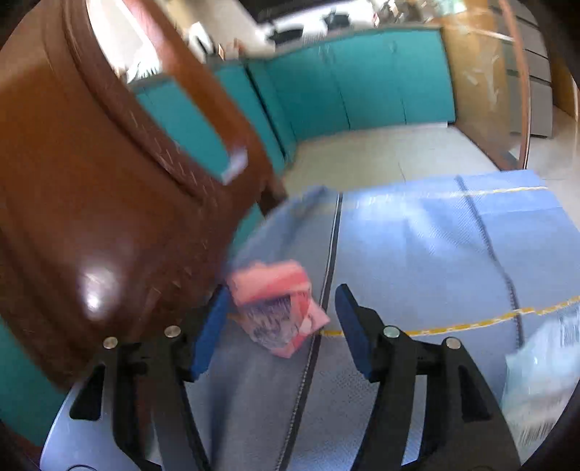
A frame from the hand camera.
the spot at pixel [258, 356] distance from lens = 0.155 m
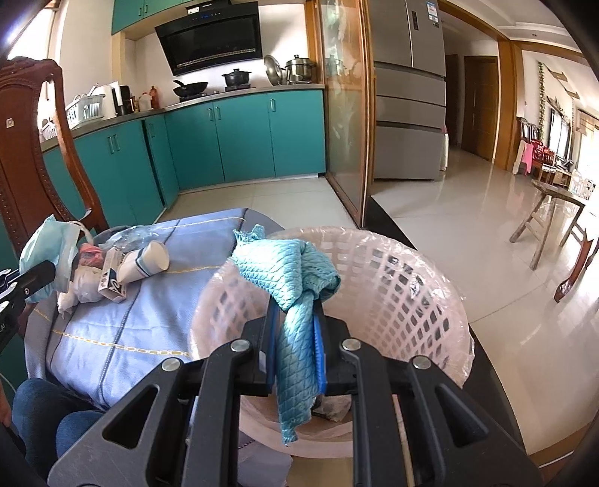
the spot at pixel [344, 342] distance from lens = 0.076 m
